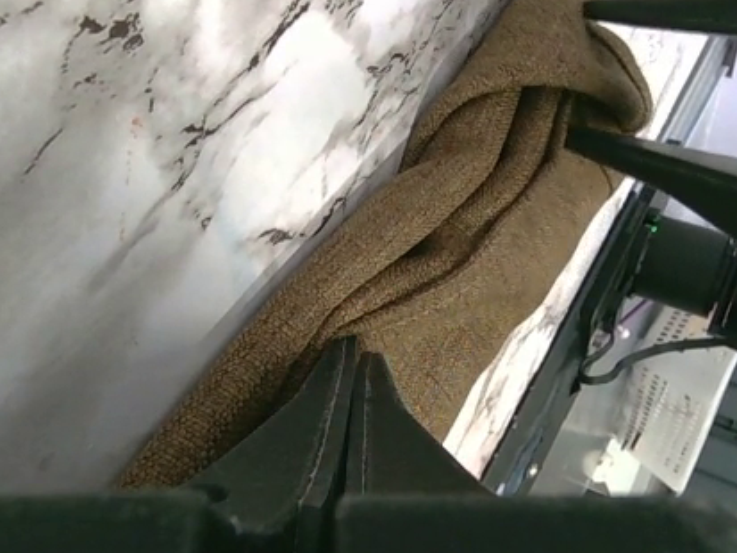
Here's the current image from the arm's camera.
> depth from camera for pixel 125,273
Approximately 9.9 cm
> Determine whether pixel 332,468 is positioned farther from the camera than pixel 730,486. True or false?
False
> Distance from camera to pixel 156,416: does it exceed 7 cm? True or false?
True
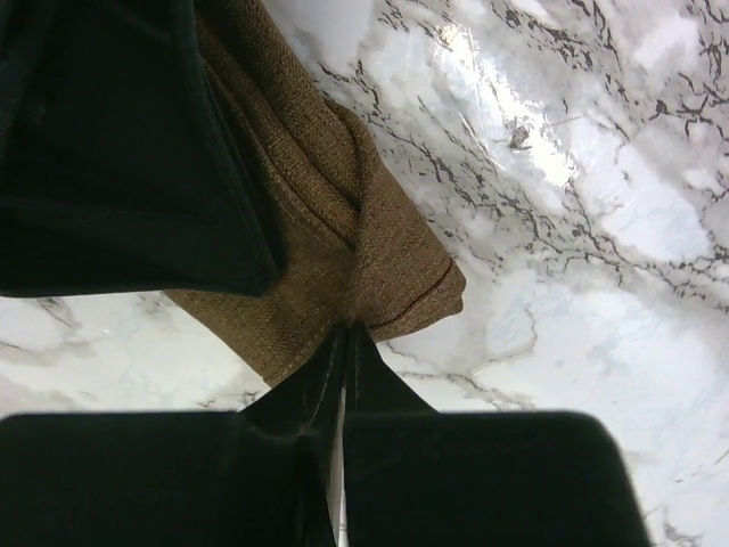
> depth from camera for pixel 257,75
Approximately 12.5 cm
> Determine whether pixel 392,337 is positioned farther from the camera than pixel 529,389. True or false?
False
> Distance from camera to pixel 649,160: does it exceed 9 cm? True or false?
True
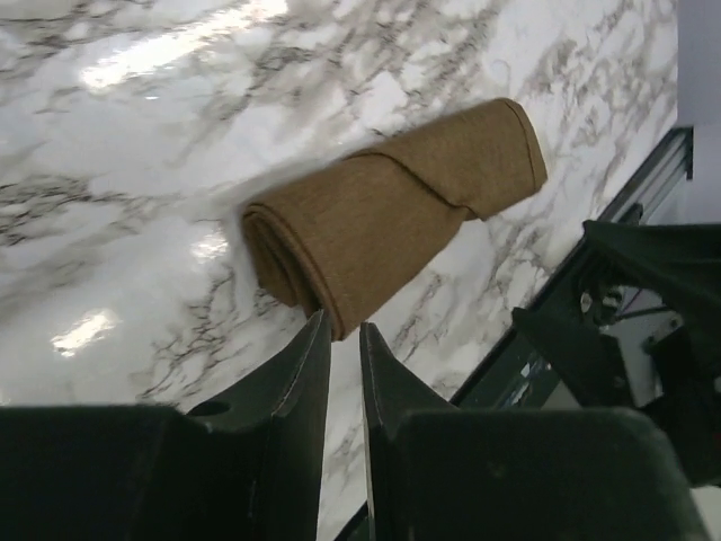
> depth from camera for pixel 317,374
Approximately 11.0 cm
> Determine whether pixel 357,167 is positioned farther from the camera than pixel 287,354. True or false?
True
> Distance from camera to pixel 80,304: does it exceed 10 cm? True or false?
True
